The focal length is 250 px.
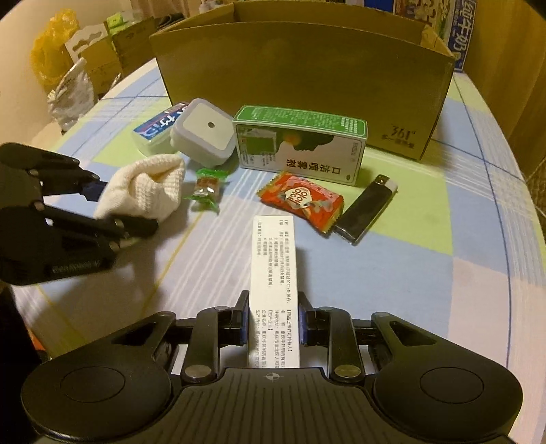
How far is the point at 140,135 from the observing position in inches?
9.89

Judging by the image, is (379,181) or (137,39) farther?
(137,39)

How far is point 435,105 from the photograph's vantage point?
182 mm

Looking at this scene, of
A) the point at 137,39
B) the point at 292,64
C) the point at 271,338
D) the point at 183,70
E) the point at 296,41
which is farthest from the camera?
the point at 137,39

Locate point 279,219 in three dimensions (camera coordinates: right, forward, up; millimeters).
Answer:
(4, 146, 10)

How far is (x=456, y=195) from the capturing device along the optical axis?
219mm

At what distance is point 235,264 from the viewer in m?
0.192

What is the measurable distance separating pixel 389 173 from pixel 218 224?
0.577 feet

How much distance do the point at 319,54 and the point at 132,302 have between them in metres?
0.268

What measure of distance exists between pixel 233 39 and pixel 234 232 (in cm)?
19.6

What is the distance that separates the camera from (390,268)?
0.183m

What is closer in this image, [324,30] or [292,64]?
[324,30]

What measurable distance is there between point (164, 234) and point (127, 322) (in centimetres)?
8.3

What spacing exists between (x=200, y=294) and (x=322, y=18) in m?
0.432

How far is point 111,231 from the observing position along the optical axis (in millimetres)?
147

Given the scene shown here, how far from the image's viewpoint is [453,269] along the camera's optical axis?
0.579ft

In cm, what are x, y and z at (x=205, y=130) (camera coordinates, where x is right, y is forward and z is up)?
(-6.5, 22.6, 10.1)

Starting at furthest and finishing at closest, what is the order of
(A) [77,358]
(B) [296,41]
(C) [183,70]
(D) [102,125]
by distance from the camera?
1. (D) [102,125]
2. (C) [183,70]
3. (B) [296,41]
4. (A) [77,358]

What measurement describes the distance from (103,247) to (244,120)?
15.1cm

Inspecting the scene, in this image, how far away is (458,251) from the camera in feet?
0.607

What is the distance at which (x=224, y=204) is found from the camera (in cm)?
22.5

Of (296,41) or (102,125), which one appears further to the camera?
(102,125)

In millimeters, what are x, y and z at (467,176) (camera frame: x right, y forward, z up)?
(232, 234, 71)
